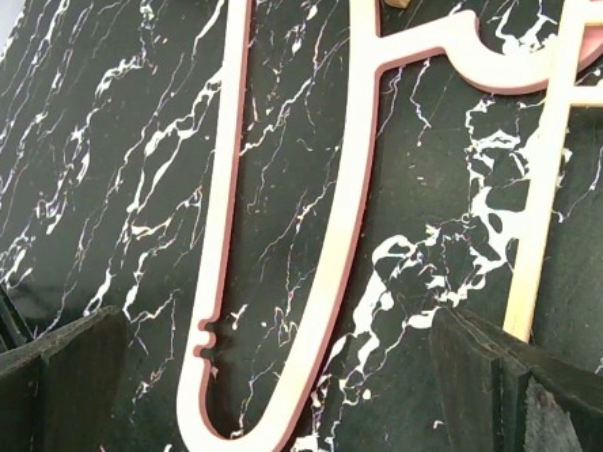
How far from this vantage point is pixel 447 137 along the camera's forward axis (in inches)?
9.81

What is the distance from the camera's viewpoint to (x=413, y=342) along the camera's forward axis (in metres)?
0.23

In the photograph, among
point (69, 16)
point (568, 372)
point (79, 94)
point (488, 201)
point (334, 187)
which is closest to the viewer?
point (568, 372)

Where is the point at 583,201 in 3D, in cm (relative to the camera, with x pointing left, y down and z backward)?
(-10.9, -0.9, -20.6)

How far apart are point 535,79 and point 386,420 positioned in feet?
0.52

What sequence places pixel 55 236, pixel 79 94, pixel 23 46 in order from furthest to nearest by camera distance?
pixel 23 46 > pixel 79 94 > pixel 55 236

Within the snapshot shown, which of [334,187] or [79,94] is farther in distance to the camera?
[79,94]

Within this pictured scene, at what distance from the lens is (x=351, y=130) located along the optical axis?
0.28m

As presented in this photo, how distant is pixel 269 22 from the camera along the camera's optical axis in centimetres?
34.7

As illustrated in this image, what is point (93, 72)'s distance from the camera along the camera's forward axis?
0.47 meters

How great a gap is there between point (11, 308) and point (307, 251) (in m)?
0.31

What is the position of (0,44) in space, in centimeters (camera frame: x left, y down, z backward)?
(34.6, -20.9, -62.6)

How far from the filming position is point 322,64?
309mm

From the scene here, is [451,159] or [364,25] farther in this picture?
[364,25]

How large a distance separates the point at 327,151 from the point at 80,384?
0.20m

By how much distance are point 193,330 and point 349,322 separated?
0.10 meters

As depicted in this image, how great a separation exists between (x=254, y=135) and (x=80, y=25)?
0.948ft

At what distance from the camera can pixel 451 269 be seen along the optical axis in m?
0.23

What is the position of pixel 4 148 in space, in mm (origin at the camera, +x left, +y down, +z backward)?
(301, -78, -547)

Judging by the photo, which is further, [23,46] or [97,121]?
[23,46]

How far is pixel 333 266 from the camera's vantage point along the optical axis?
0.847 ft

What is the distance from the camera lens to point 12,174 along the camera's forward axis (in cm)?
52.1

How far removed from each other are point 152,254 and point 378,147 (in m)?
0.17
